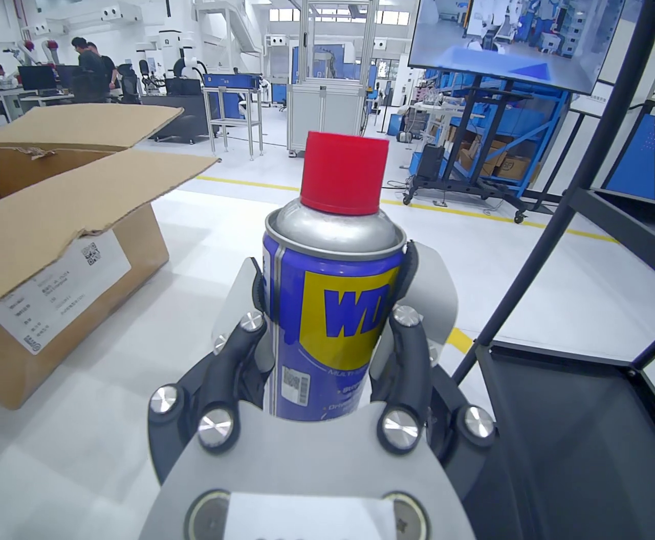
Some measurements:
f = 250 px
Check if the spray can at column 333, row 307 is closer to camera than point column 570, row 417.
yes

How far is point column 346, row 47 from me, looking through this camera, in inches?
139.4

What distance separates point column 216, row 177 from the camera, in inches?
98.6

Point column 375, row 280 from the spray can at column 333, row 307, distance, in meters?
0.018

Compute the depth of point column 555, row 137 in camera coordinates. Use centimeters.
226.9

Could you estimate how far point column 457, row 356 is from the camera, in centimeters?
95.9

